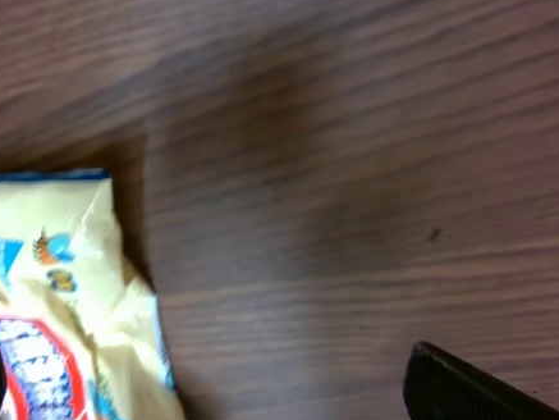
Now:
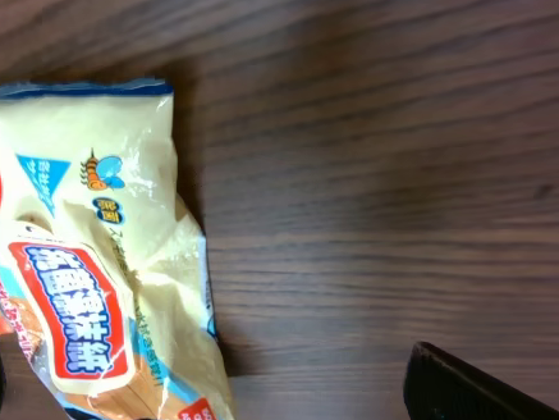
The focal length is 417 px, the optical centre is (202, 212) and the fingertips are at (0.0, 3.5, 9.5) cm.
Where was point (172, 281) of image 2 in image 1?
[127, 340]
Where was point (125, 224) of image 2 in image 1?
[79, 292]
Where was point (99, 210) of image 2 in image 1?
[52, 282]
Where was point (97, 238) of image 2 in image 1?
[53, 307]
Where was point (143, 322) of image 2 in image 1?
[103, 382]
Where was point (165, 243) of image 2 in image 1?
[117, 305]
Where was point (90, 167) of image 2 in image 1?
[42, 244]
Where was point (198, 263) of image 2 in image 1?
[151, 321]
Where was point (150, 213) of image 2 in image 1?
[100, 280]
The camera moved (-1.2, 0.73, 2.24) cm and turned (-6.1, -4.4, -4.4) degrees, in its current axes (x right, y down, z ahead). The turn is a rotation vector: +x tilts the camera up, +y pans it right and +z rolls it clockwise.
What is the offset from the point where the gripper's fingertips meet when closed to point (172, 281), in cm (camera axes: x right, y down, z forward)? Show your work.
In image 1: (127, 340)
Lens distortion: small
Without the rotation = (127, 340) rotated by (6.1, 4.4, 4.4) degrees = (154, 287)
Parallax in x = 154 - 172 = -18 px
Pixels from centre = 154 - 202 = -48 px
Depth = (focal length · move right - pixels from centre · move ahead) / parallax = (417 · (-1.2) - (-48) · 2.24) / (-18) = (-500.4 - (-107.52)) / (-18) = -392.88 / (-18) = 21.8 cm
Right of the camera = (x - centre x) · depth / focal length = (172 - 202) · 21.8 / 417 = -1.6 cm
Down from the camera = (y - centre y) · depth / focal length = (281 - 212) · 21.8 / 417 = 3.6 cm
From the fingertips = (right, down, depth) - fingertips = (-1.6, 3.6, 21.8) - (0.0, 3.5, 9.5) = (-1.6, 0.1, 12.3) cm
Is that point where the fingertips would close? no
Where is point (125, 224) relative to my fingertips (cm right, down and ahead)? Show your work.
In image 1: (79, 292)
Lens distortion: small, but there's too little parallax to triangulate reliably
Estimated depth ≈ 18.0 cm
Right of the camera = (x - centre x) · depth / focal length = (125 - 202) · 18.0 / 417 = -3.3 cm
Down from the camera = (y - centre y) · depth / focal length = (224 - 212) · 18.0 / 417 = 0.5 cm
From the fingertips = (right, down, depth) - fingertips = (-3.3, 0.5, 18.0) - (0.0, 3.5, 9.5) = (-3.3, -3.0, 8.5) cm
Is that point where the fingertips would close? no
